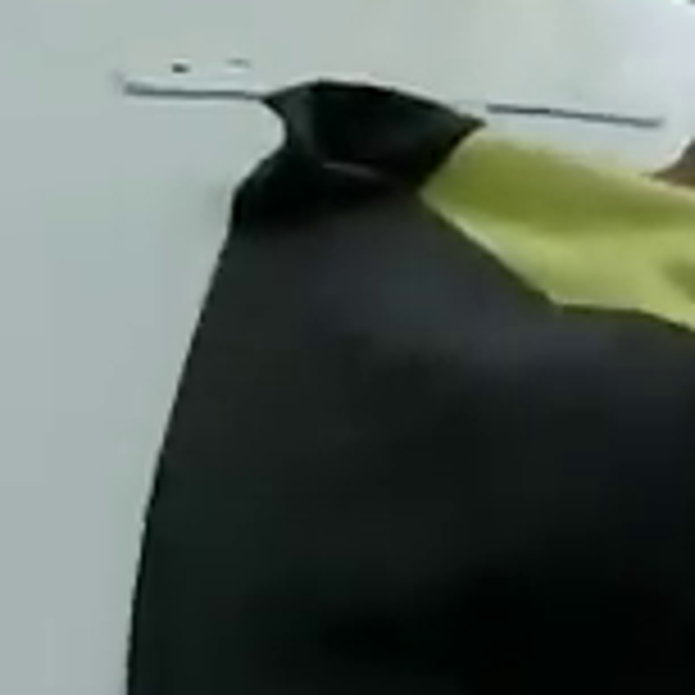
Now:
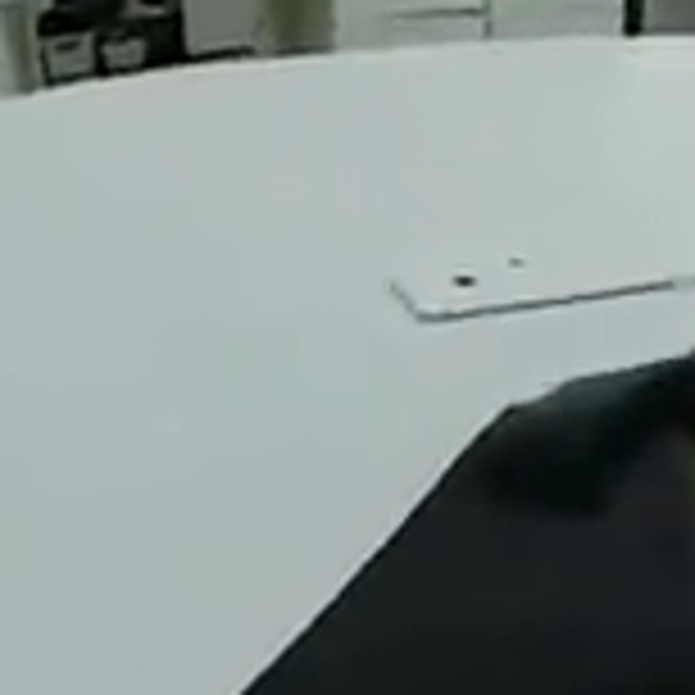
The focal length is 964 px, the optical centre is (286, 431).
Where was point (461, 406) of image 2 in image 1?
[146, 158]
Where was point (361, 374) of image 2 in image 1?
[57, 128]
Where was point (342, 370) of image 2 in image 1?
[41, 124]
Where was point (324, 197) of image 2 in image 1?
[88, 11]
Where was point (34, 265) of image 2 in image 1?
out of view
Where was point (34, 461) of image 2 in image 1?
out of view
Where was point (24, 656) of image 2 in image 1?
out of view
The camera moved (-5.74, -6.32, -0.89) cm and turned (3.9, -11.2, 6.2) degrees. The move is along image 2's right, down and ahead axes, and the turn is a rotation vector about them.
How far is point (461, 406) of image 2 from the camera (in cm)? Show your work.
In image 1: (146, 158)
Lens distortion: too large to triangulate
Estimated depth ≈ 35.2 cm
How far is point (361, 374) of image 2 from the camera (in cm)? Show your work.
In image 1: (57, 128)
Lens distortion: too large to triangulate
Estimated depth ≈ 37.6 cm
